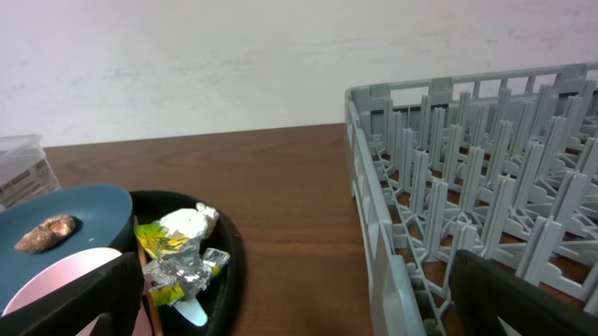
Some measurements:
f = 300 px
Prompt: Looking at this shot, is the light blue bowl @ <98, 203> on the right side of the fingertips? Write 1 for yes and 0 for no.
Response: 0

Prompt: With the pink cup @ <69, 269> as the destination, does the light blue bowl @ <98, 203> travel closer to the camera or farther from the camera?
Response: closer

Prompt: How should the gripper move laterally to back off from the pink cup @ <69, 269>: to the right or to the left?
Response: right

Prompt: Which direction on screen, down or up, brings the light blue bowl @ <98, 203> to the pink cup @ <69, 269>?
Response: down

